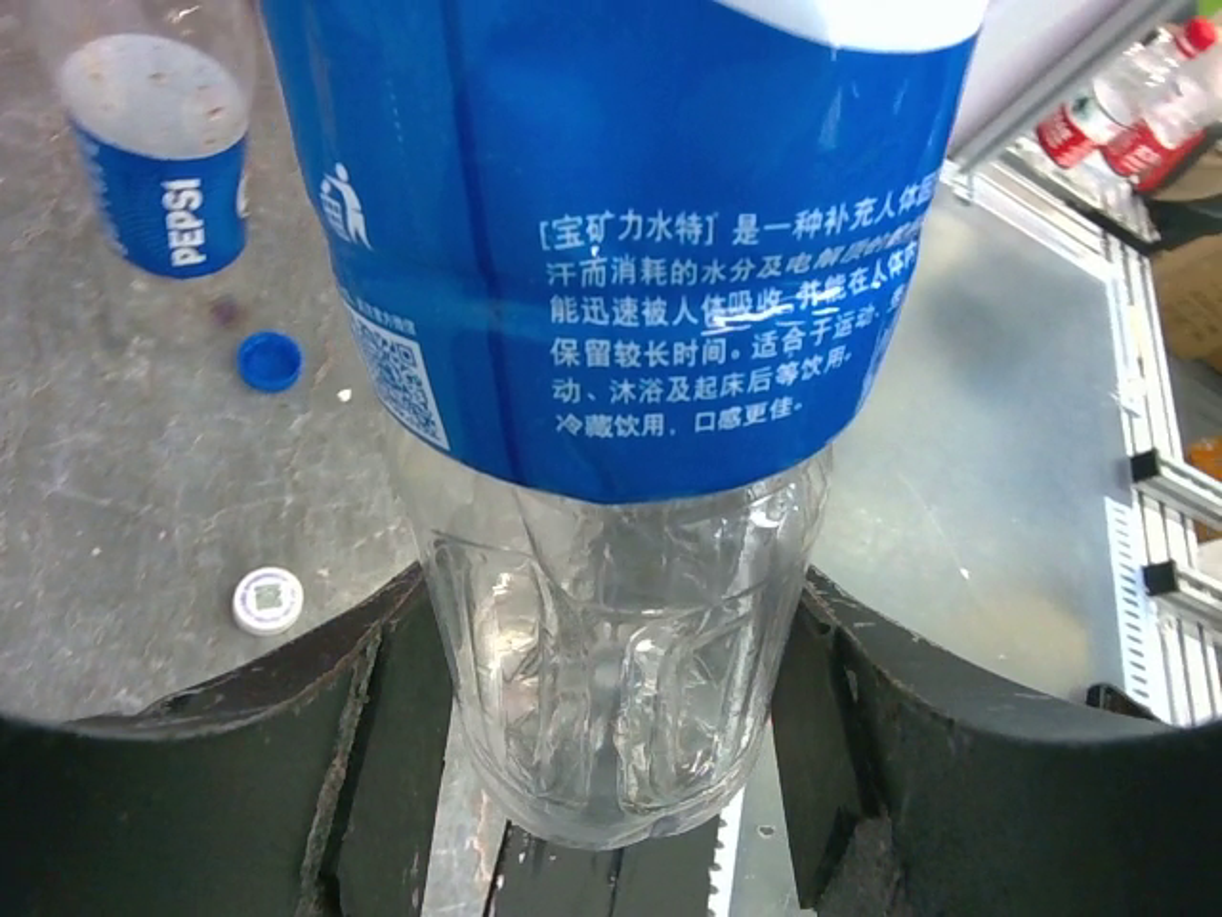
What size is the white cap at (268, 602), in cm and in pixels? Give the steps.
Actual size ≈ 3.1 cm
Edges: (268, 568), (268, 635)
Size in pixels = 635 − 568 = 67 px
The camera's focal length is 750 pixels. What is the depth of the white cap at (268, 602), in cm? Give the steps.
Distance = focal length × actual size / size in pixels = 750 × 3.1 / 67 = 34.7 cm
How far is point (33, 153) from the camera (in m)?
0.38
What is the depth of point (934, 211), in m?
0.72
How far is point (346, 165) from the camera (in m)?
0.06
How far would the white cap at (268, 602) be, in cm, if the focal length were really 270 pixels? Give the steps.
Distance = focal length × actual size / size in pixels = 270 × 3.1 / 67 = 12.5 cm
